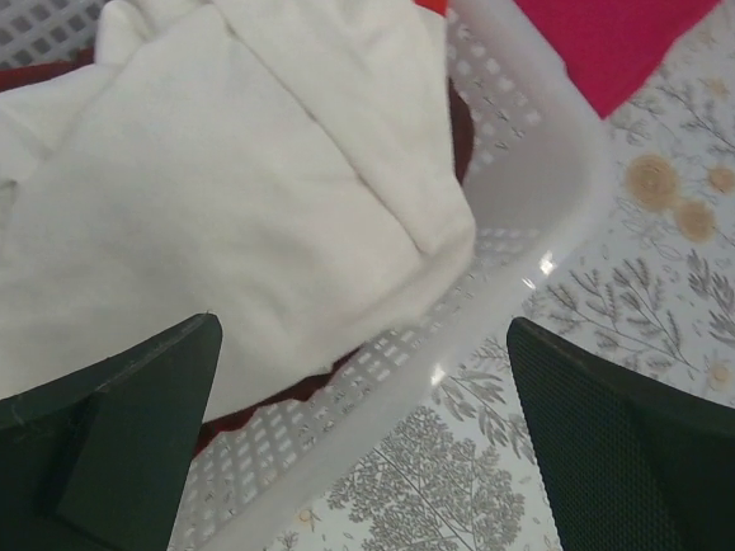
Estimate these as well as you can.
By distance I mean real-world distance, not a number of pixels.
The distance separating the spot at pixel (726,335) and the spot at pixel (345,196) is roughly 29cm.
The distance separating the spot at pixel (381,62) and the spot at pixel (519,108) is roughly 8cm.
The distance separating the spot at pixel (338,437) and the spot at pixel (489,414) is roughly 14cm.
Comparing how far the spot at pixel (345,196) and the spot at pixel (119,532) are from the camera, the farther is the spot at pixel (345,196).
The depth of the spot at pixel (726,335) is 34cm.
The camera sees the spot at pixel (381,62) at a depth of 21cm.
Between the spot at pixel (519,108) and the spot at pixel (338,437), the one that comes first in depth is the spot at pixel (338,437).
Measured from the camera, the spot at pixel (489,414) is 31cm away.
